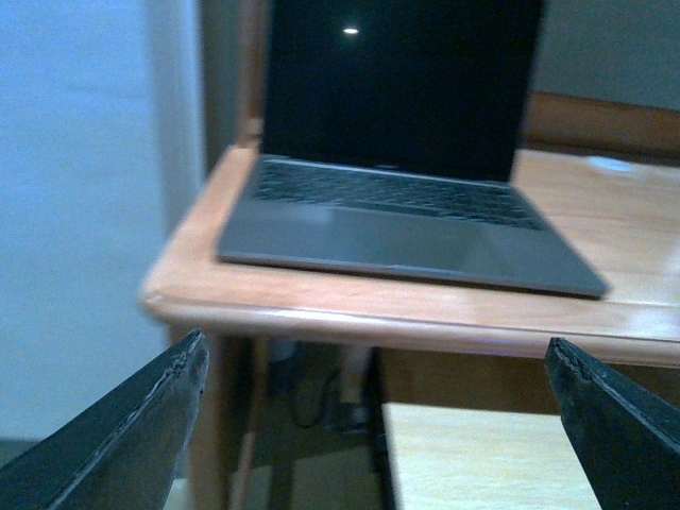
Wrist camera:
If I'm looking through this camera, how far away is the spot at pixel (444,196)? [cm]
44.5

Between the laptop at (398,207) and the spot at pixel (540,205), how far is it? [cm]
19.0

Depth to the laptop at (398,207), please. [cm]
40.5

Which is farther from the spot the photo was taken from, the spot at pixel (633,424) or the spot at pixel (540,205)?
spot at pixel (540,205)

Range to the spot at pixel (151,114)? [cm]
50.1

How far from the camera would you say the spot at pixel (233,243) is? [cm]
31.0

